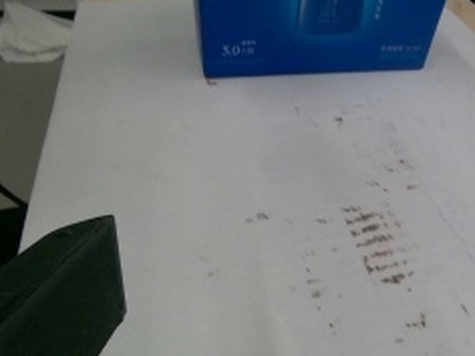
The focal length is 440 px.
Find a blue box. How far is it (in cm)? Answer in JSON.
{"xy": [294, 19], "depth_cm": 41.9}
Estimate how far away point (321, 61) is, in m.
0.459
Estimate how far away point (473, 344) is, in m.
0.261
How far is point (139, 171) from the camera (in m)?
0.344
